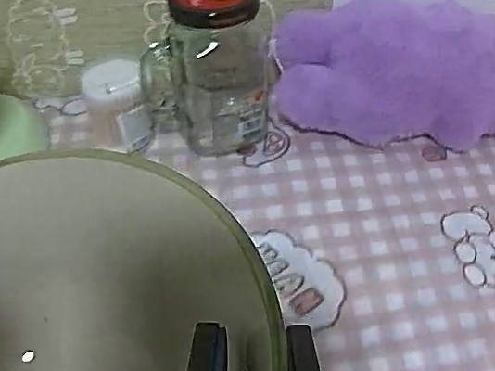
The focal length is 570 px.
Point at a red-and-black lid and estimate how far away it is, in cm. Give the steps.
Pixel: (214, 2)
Edges: (168, 1), (259, 1)
Apparent size = 259 - 168 = 91 px
Actual size ≈ 6.7 cm
Depth = focal length * actual size / apparent size = 570 * 6.7 / 91 = 42.0 cm
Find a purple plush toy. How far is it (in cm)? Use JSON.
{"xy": [401, 82], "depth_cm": 45.2}
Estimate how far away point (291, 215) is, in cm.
43.8
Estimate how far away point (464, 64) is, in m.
0.449
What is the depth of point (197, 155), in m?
0.488
